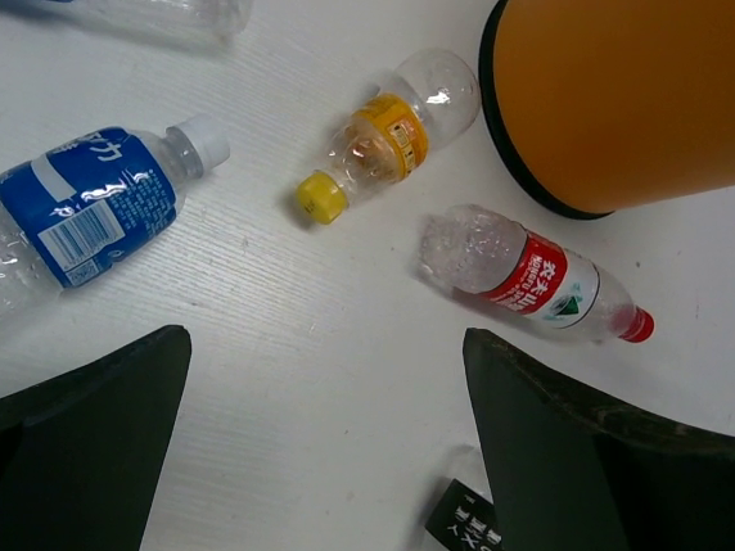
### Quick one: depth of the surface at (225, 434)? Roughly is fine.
12 inches

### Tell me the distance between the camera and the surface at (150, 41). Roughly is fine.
12 inches

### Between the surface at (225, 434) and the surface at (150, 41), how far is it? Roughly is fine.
10 inches

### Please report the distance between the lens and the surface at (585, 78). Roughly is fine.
14 inches

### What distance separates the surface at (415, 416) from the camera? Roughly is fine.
15 inches

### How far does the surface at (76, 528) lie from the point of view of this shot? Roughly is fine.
3 inches

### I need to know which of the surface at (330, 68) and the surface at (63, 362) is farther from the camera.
the surface at (330, 68)

